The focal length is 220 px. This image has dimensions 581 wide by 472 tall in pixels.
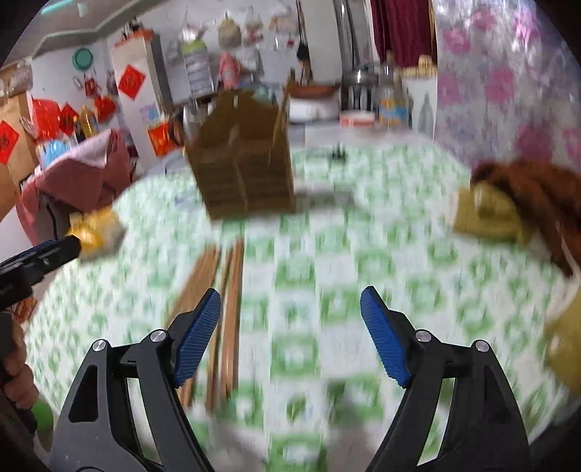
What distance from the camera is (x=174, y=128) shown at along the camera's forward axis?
2.957 ft

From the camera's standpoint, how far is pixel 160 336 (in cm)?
6.9

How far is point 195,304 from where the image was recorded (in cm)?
23.1

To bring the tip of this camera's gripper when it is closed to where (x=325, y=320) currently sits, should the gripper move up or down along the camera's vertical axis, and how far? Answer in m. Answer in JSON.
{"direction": "down", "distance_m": 0.047}

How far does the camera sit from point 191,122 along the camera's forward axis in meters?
0.90

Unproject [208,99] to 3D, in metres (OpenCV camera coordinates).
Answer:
(-0.790, -1.278, 1.774)

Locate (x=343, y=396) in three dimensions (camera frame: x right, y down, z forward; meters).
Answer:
(0.042, 0.131, 0.139)

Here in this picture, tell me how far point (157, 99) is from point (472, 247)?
8.723 feet

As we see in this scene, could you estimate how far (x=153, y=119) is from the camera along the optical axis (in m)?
1.85

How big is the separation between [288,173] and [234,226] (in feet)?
0.38

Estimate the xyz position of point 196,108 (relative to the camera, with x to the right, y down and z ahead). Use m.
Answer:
(-0.469, -0.615, 0.917)

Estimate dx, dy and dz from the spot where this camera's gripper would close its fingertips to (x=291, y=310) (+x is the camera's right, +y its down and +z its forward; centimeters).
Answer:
(0.0, 4.1, 8.4)

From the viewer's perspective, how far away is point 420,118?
0.72 m

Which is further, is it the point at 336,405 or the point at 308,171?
the point at 308,171

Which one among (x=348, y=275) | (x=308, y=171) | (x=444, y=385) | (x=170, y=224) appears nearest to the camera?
(x=444, y=385)

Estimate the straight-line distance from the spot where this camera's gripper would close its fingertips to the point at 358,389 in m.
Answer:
0.10

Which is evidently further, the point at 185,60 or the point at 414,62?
the point at 185,60

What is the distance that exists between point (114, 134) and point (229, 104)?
6.034 ft

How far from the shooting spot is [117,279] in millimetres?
275

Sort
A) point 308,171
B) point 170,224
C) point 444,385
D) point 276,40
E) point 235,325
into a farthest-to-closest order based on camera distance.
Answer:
point 276,40, point 308,171, point 170,224, point 235,325, point 444,385

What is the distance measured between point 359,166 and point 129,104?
2.64m

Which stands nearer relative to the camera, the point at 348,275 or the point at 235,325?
the point at 235,325

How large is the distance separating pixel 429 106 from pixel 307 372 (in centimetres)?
91.9

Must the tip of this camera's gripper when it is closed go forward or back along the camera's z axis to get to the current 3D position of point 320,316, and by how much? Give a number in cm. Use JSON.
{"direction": "forward", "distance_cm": 7.4}

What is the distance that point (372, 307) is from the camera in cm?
10.0

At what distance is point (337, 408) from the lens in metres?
0.13

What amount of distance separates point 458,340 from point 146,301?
1.175ft
